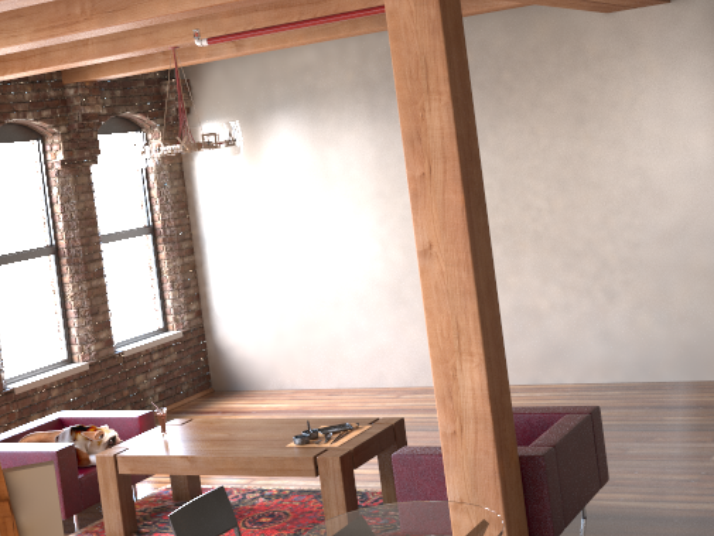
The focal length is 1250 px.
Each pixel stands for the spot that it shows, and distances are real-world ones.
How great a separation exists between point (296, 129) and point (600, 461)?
540 centimetres

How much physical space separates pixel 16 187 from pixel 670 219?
17.9ft

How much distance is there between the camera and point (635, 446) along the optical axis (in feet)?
28.8

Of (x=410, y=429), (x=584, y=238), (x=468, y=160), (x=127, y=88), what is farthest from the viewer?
(x=127, y=88)

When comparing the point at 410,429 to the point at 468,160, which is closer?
the point at 468,160

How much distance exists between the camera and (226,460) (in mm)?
7520

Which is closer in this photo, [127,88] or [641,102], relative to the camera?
[641,102]

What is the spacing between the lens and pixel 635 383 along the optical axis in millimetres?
10673

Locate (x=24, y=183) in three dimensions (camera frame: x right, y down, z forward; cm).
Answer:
(-285, -72, 1060)

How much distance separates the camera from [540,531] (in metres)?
6.59

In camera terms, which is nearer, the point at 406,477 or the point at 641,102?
the point at 406,477

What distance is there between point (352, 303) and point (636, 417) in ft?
10.4

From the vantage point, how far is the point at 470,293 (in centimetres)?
620

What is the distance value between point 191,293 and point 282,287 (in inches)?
38.1

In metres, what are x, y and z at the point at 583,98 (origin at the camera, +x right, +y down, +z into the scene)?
(1.90, -1.43, 10.56)

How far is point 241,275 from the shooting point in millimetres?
12291

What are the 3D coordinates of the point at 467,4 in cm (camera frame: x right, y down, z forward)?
(80, -191, 905)

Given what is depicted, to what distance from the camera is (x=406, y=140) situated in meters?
6.22

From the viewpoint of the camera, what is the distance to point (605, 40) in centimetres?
1040

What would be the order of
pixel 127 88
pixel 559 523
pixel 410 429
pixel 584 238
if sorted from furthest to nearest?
1. pixel 127 88
2. pixel 584 238
3. pixel 410 429
4. pixel 559 523

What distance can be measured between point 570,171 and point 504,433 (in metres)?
4.76

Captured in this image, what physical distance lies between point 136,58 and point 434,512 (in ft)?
21.7

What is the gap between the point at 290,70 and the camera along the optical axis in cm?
1172
